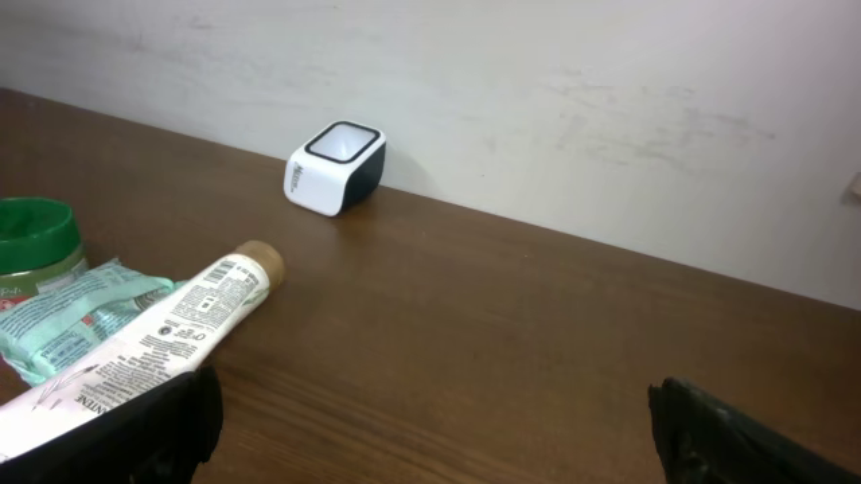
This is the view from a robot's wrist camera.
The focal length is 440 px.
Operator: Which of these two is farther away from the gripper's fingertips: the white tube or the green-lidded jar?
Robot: the green-lidded jar
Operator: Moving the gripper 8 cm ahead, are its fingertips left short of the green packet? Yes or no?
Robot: yes
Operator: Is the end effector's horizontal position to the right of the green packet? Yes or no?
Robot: yes
